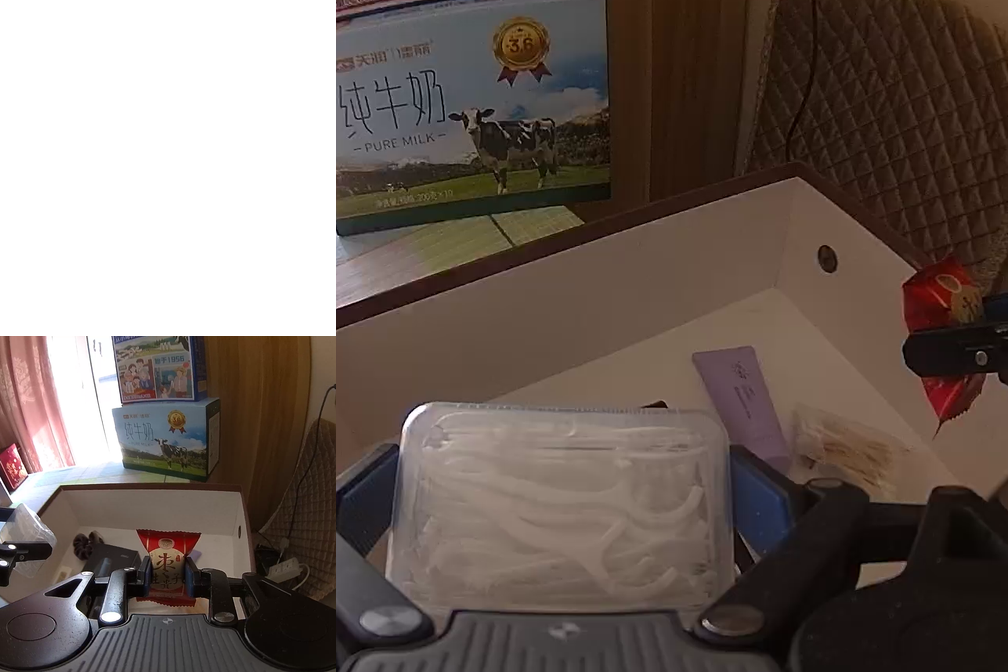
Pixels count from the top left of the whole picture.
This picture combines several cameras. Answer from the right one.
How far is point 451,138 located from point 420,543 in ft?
1.377

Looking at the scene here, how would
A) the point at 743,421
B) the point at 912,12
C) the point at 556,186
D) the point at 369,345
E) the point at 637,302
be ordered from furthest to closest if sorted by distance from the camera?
1. the point at 912,12
2. the point at 556,186
3. the point at 637,302
4. the point at 743,421
5. the point at 369,345

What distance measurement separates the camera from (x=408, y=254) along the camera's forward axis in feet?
1.553

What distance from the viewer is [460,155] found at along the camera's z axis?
46.6 centimetres

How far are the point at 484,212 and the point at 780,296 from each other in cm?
27.6

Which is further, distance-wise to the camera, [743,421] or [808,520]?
[743,421]

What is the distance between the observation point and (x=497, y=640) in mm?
57

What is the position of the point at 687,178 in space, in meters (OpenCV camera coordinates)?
(0.030, -0.250, 0.911)

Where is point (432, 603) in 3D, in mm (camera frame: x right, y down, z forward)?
(-50, 60, 111)

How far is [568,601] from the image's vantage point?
0.115 m

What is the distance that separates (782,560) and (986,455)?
0.999 ft

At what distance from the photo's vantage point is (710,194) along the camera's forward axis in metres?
0.357

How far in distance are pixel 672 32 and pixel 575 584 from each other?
0.756 meters

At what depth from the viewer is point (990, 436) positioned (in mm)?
314

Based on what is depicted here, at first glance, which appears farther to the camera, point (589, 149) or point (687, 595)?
point (589, 149)

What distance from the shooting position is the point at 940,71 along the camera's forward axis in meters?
0.576

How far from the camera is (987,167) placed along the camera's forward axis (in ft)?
1.896
